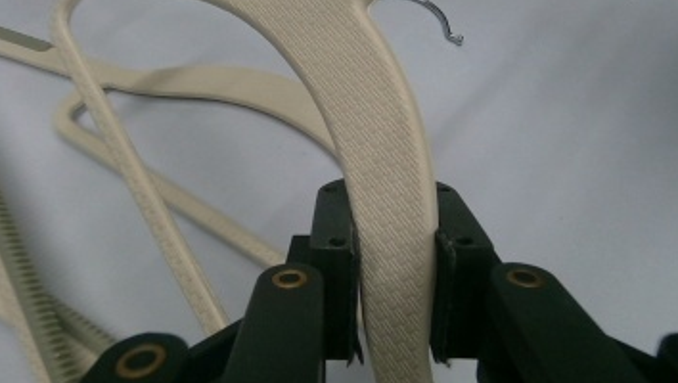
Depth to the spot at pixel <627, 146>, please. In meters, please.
0.177 m
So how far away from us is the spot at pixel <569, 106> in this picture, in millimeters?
183 mm
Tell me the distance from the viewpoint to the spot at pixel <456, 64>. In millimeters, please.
188 mm
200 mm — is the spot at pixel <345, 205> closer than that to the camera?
yes
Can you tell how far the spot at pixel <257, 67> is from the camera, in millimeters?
175 mm
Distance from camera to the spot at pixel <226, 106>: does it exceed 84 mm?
yes
